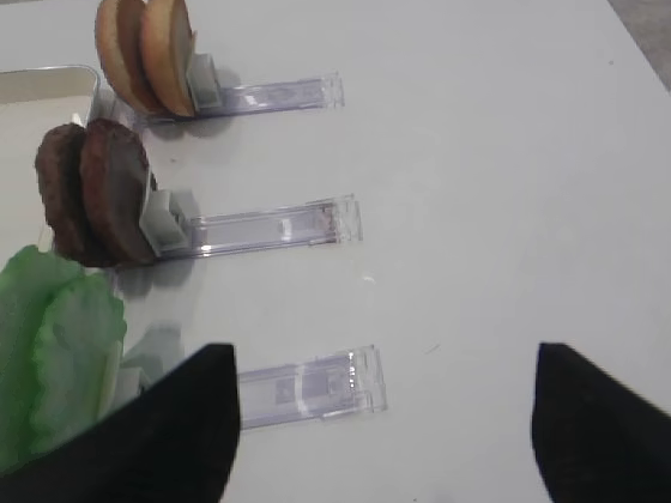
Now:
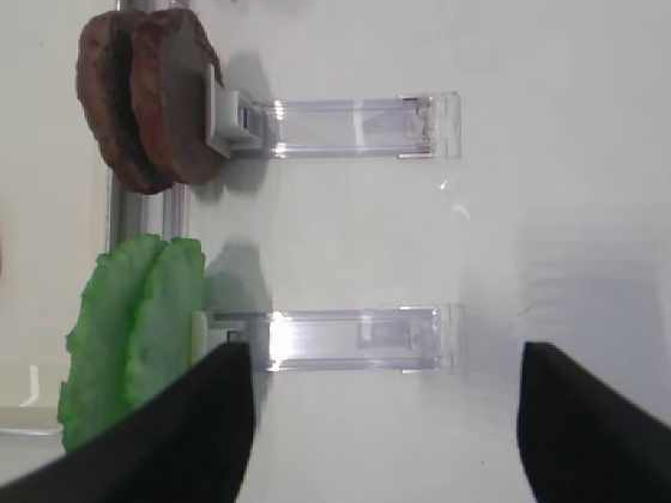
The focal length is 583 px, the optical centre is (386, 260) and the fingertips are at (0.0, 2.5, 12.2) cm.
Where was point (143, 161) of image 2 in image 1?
[81, 218]
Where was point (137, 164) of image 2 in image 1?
[75, 224]
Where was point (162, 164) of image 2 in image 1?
[98, 216]
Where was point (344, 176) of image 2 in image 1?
[262, 263]
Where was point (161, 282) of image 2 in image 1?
[83, 291]
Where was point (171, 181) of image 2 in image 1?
[104, 254]
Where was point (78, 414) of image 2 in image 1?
out of view
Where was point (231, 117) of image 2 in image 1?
[163, 206]
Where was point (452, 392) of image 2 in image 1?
[373, 432]
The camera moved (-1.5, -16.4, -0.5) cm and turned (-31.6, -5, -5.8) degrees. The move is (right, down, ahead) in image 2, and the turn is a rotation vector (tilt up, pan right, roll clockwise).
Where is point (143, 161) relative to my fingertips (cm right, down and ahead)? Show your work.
Same point in image 1: (81, 218)
Lens distortion: small
Without the rotation = (81, 218) rotated by (31.6, 5, 5.8) degrees = (106, -186)
Parallax in y = -186 - 161 = -347 px
Pixels from centre = -186 - 260 = -446 px
Depth = (focal length · move down - pixels from centre · move ahead) / parallax = (583 · (-16.4) - (-446) · (-0.5)) / (-347) = (-9561.2 - 223) / (-347) = -9784.2 / (-347) = 28.2 cm
Right of the camera = (x - centre x) · depth / focal length = (143 - 386) · 28.2 / 583 = -11.8 cm
Down from the camera = (y - centre y) · depth / focal length = (161 - 260) · 28.2 / 583 = -4.8 cm
Offset = (right, down, depth) - fingertips = (-11.8, -4.8, 28.2) - (0.0, 2.5, 12.2) = (-11.8, -7.3, 16.0) cm
Between the fingers? no
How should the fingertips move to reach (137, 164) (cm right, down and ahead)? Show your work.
Same point in image 1: (75, 224)
Lens distortion: small
Without the rotation = (75, 224) rotated by (31.6, 5, 5.8) degrees = (100, -177)
Parallax in y = -177 - 164 = -341 px
Pixels from centre = -177 - 260 = -437 px
Depth = (focal length · move down - pixels from centre · move ahead) / parallax = (583 · (-16.4) - (-437) · (-0.5)) / (-341) = (-9561.2 - 218.5) / (-341) = -9779.7 / (-341) = 28.7 cm
Right of the camera = (x - centre x) · depth / focal length = (137 - 386) · 28.7 / 583 = -12.3 cm
Down from the camera = (y - centre y) · depth / focal length = (164 - 260) · 28.7 / 583 = -4.7 cm
Offset = (right, down, depth) - fingertips = (-12.3, -4.7, 28.7) - (0.0, 2.5, 12.2) = (-12.3, -7.2, 16.5) cm
Between the fingers? no
